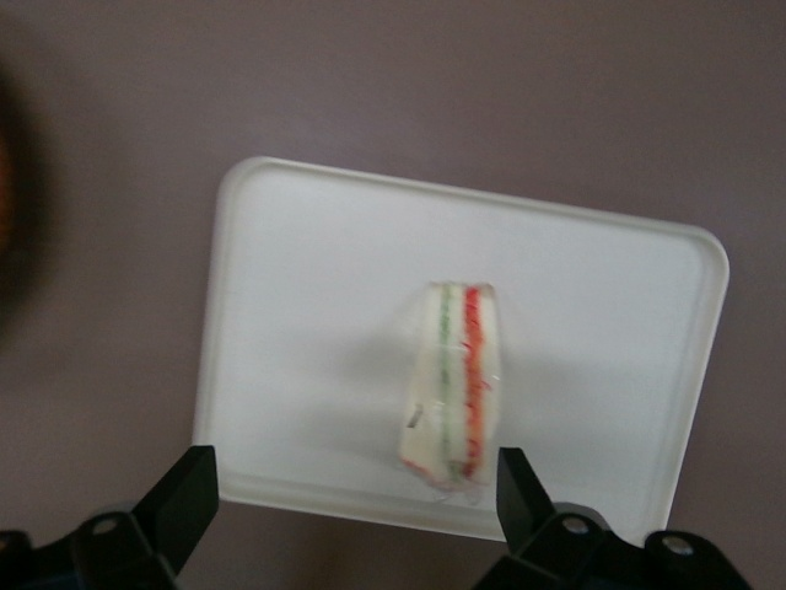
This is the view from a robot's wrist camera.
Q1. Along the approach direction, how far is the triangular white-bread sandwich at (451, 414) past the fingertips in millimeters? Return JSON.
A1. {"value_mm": 186}

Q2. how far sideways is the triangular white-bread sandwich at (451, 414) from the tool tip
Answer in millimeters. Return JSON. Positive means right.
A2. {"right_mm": 54}

